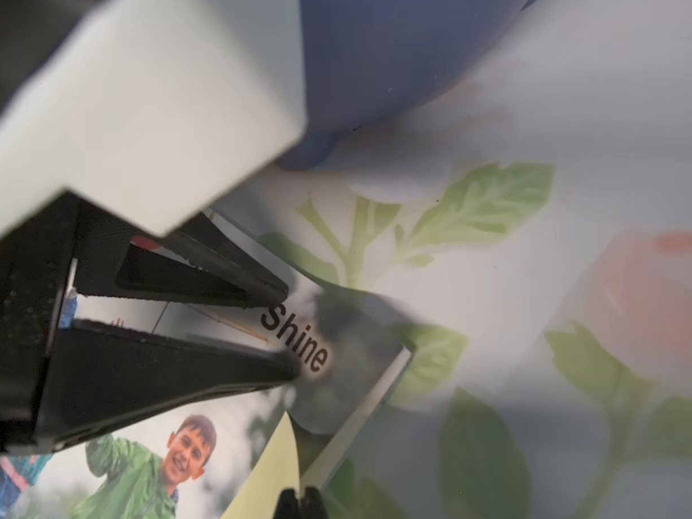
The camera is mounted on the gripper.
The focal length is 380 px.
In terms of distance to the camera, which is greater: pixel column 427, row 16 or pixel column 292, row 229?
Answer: It's pixel column 292, row 229.
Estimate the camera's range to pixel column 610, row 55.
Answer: 17.5 centimeters from the camera.
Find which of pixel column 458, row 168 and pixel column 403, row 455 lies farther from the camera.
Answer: Pixel column 458, row 168 is the farther one.
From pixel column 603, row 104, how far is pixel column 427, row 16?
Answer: 8.7 centimeters or so.
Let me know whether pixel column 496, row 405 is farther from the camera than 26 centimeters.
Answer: No
